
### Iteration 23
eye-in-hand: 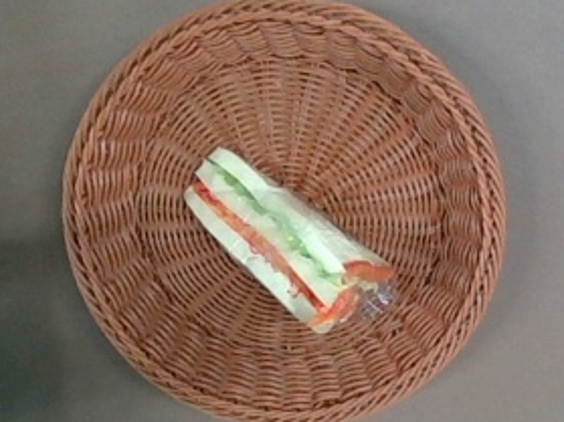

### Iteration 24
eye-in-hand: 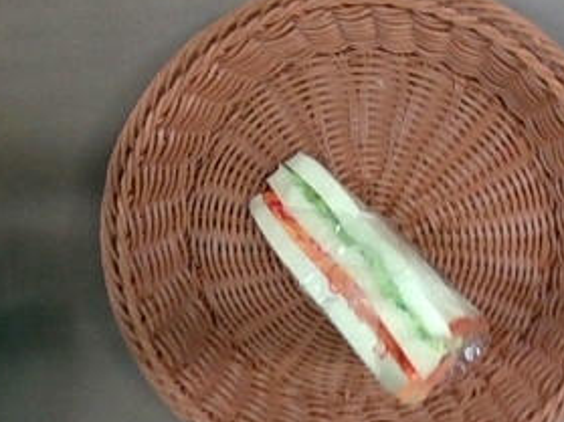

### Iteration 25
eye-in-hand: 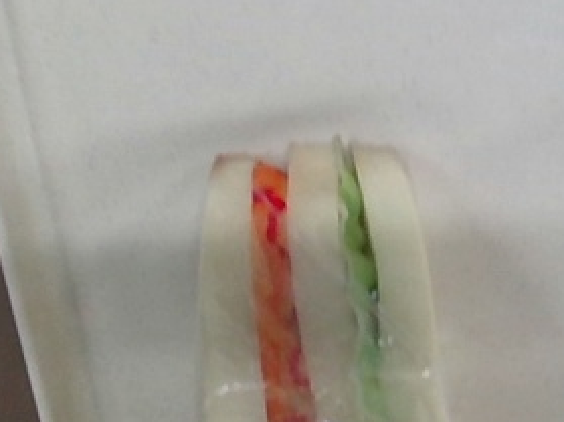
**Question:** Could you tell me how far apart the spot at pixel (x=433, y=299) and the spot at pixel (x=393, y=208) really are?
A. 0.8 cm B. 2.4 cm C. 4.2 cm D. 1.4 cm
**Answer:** C

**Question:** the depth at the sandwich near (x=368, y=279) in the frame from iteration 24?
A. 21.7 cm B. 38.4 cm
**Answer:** B

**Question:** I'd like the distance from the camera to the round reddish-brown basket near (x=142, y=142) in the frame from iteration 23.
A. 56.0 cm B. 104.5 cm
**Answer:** A

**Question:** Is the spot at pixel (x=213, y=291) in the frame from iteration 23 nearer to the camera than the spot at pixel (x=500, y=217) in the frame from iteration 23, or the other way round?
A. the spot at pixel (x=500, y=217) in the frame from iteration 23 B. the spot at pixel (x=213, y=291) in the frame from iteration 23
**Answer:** A

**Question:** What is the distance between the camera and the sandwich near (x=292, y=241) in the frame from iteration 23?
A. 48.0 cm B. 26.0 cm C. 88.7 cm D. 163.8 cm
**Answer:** A

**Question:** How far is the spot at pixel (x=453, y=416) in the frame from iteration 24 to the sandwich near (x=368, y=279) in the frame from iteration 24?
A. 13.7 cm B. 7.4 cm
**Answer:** A

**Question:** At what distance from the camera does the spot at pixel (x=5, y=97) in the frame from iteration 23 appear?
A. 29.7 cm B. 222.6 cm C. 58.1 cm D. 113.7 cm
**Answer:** C

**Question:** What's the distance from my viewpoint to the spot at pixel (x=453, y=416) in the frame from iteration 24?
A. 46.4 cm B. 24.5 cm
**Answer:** A

